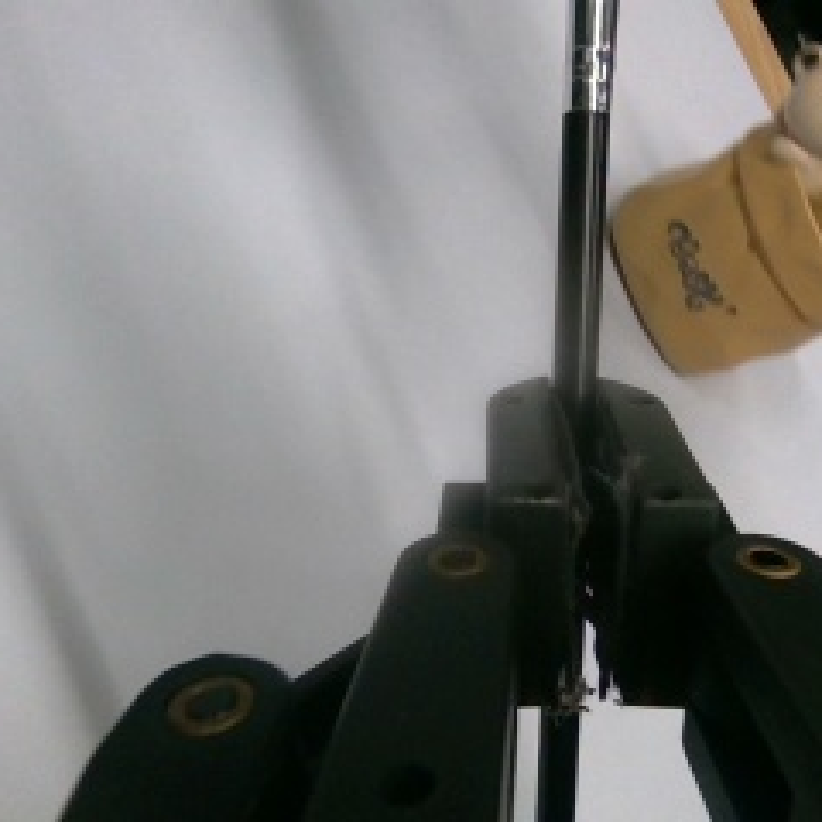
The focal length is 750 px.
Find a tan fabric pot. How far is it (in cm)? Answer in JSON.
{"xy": [755, 265], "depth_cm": 24.5}
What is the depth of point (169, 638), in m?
0.16
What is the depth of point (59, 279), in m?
0.17
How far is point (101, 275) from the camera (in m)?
0.17
